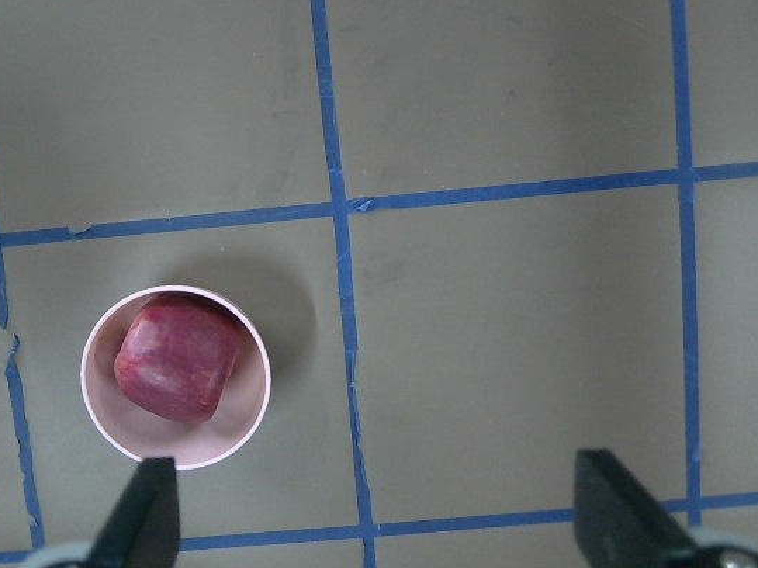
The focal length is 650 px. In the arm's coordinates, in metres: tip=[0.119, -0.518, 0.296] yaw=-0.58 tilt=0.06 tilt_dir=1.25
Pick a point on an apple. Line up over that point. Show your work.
Apple: at (182, 345)
Spot straight below the gripper: (351, 296)
Error right in the image ≈ -0.109 m
Error up in the image ≈ -0.022 m
Image right, in the arm's axes = (cos(yaw), sin(yaw)) = (cos(-0.58), sin(-0.58)) = (0.836, -0.548)
Image up, in the arm's axes = (-sin(yaw), cos(yaw)) = (0.548, 0.836)
Move = error right × image right + error up × image up = -0.109 × (0.836, -0.548) + (-0.022) × (0.548, 0.836) = (-0.103, 0.041) m
Goal = tip + move = (0.119, -0.518) + (-0.103, 0.041) = (0.016, -0.477) m
Length of the move = √((-0.103)² + 0.041²) = 0.111 m
Lined up to begin with (within 0.02 m)? 0.111 ≥ 0.02, so no
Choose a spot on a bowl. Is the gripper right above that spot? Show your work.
Bowl: at (138, 432)
Spot straight below the gripper: (351, 296)
Error right in the image ≈ -0.144 m
Error up in the image ≈ -0.083 m
Image right, in the arm's axes = (cos(yaw), sin(yaw)) = (cos(-0.58), sin(-0.58)) = (0.836, -0.548)
Image up, in the arm's axes = (-sin(yaw), cos(yaw)) = (0.548, 0.836)
Move = error right × image right + error up × image up = -0.144 × (0.836, -0.548) + (-0.083) × (0.548, 0.836) = (-0.166, 0.010) m
Goal = tip + move = (0.119, -0.518) + (-0.166, 0.010) = (-0.047, -0.508) m
Length of the move = √((-0.166)² + 0.010²) = 0.166 m
Lined up (within 0.02 m)? 0.166 ≥ 0.02, so no
